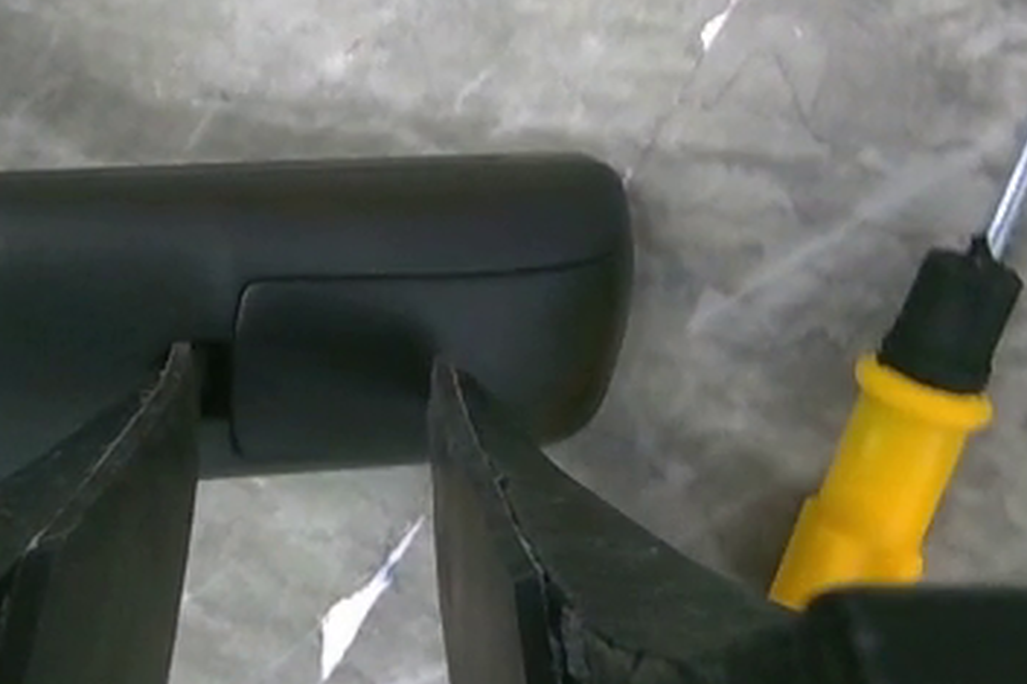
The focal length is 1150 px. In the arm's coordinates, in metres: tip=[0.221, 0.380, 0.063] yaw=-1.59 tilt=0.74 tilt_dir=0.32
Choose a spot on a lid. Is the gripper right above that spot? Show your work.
Lid: pixel (341, 321)
Spot straight below the gripper: (316, 385)
Gap right in the picture ≈ 0.003 m
Gap up in the picture ≈ 0.008 m
Picture right, in the arm's axes = (cos(yaw), sin(yaw)) = (cos(-1.59), sin(-1.59)) = (-0.019, -1.000)
Picture up, in the arm's axes = (-sin(yaw), cos(yaw)) = (1.000, -0.019)
Move = gap right · picture right + gap up · picture up = 0.003 · (-0.019, -1.000) + 0.008 · (1.000, -0.019) = (0.008, -0.003) m
Target = tip + move = (0.221, 0.380) + (0.008, -0.003) = (0.229, 0.377) m
Length of the move = √(0.008² + (-0.003)²) = 0.009 m
Lined up (within 0.02 m)? 0.009 < 0.02, so yes
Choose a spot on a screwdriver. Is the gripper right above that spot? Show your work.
Screwdriver: pixel (885, 464)
Spot straight below the gripper: (316, 385)
Gap right in the picture ≈ 0.076 m
Gap up in the picture ≈ -0.016 m
Picture right, in the arm's axes = (cos(yaw), sin(yaw)) = (cos(-1.59), sin(-1.59)) = (-0.019, -1.000)
Picture up, in the arm's axes = (-sin(yaw), cos(yaw)) = (1.000, -0.019)
Move = gap right · picture right + gap up · picture up = 0.076 · (-0.019, -1.000) + (-0.016) · (1.000, -0.019) = (-0.017, -0.076) m
Target = tip + move = (0.221, 0.380) + (-0.017, -0.076) = (0.204, 0.304) m
Length of the move = √((-0.017)² + (-0.076)²) = 0.078 m
Lined up (within 0.02 m)? 0.078 ≥ 0.02, so no
